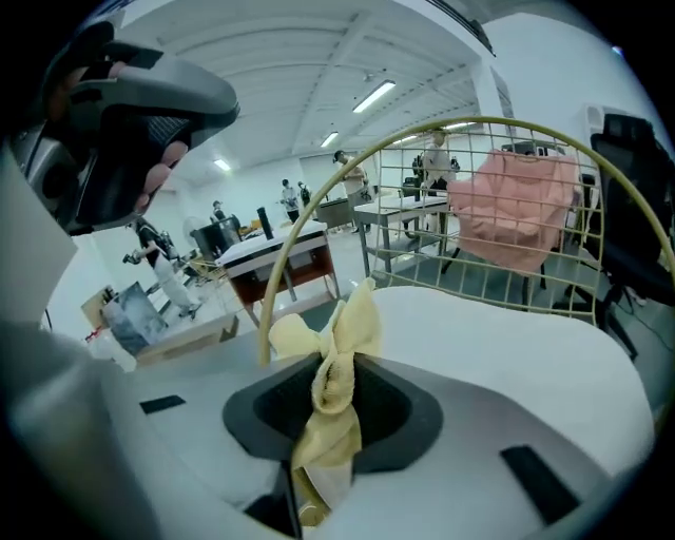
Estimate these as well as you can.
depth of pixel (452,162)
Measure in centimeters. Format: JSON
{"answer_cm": 169.8}

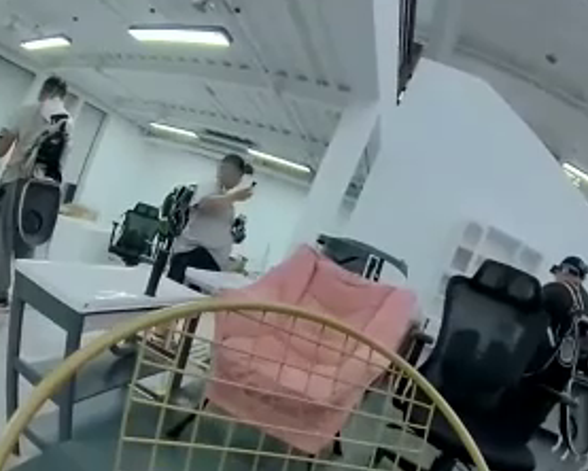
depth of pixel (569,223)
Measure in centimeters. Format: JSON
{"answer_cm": 297.0}

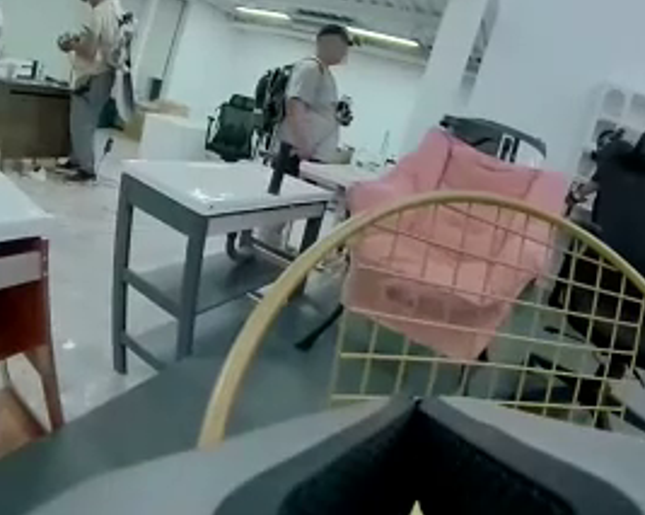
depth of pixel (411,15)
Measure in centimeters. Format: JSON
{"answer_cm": 430.7}

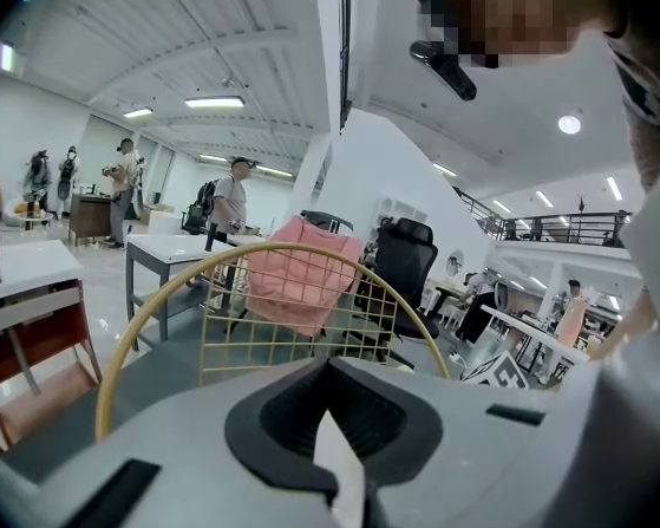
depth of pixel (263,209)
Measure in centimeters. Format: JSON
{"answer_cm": 499.5}

